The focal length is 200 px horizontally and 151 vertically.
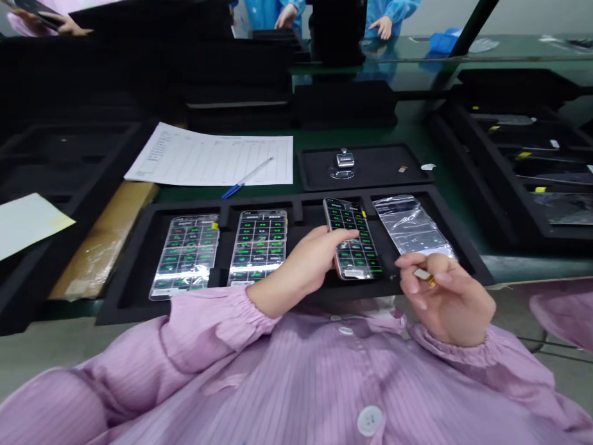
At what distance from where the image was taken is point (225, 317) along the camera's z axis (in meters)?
0.182

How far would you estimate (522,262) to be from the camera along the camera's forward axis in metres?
0.282

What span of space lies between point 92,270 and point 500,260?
599 mm

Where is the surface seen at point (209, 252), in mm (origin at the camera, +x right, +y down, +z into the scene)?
(-127, 58, 317)

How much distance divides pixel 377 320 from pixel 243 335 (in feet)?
1.021

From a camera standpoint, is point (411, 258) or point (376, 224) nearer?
point (411, 258)

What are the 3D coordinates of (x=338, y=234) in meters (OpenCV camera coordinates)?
(0.048, 0.017, 0.224)

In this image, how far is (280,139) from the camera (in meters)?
0.491

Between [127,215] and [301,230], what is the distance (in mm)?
293

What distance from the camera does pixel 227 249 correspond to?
317mm

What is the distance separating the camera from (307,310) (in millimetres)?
379

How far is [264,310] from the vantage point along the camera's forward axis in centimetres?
19.1

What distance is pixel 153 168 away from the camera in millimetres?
414

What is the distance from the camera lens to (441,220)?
0.302 meters

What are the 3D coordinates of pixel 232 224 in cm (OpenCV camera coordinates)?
(-10.0, 0.4, 33.8)

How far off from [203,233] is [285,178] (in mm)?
197

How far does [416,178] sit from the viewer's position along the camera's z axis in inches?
14.20

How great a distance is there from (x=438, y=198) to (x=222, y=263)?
36.7 cm

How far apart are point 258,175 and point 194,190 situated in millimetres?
129
